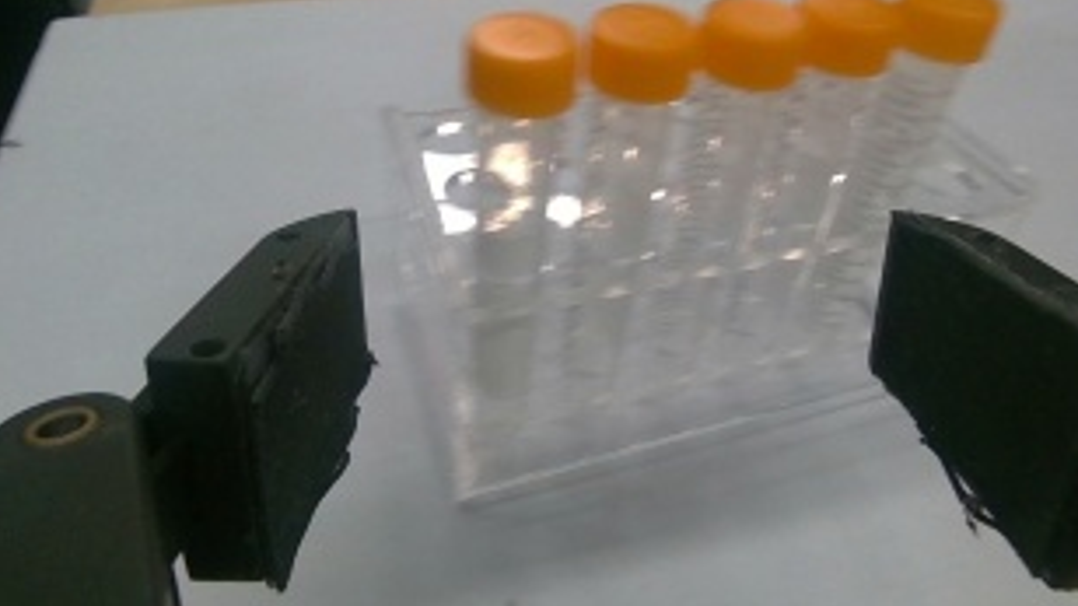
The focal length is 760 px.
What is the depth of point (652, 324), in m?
0.186
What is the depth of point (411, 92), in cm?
35.7
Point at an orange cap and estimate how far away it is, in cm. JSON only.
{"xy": [519, 47], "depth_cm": 13.0}
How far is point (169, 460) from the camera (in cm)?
6.6
